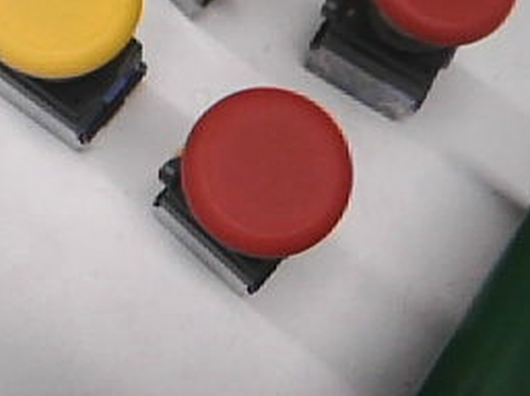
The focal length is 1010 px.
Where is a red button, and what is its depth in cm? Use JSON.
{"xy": [267, 157], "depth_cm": 22.4}
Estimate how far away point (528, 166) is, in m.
0.311
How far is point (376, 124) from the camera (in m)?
0.309
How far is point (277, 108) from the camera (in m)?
0.228
